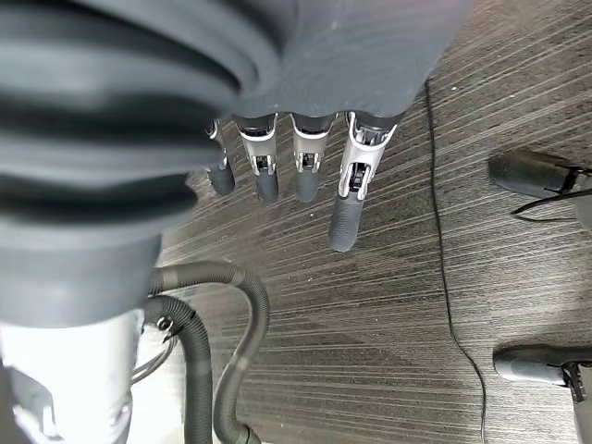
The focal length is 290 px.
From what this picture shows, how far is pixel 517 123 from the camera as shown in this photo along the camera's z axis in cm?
46.3

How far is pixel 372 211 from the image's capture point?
0.618 m

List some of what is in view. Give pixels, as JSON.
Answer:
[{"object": "striped dark floor", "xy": [388, 305]}]

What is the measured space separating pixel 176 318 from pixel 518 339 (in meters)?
0.602

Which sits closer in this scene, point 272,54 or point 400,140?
point 272,54

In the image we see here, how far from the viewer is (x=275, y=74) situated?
6.7 centimetres

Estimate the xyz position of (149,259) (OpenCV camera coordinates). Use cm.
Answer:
(-2.9, 0.5, 6.3)

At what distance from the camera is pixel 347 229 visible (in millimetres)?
157

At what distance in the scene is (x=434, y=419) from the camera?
654 millimetres

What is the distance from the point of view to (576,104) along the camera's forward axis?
0.421 m

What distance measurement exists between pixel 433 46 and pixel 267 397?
1029 millimetres

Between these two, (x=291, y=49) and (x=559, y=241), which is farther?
(x=559, y=241)

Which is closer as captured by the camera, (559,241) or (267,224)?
(559,241)

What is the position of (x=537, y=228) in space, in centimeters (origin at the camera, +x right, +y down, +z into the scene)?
(42.3, -1.5, 48.1)

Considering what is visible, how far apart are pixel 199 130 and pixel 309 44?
0.030 meters

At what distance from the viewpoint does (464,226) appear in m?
0.535

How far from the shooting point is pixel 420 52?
0.218 feet

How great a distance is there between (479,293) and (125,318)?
64.0cm
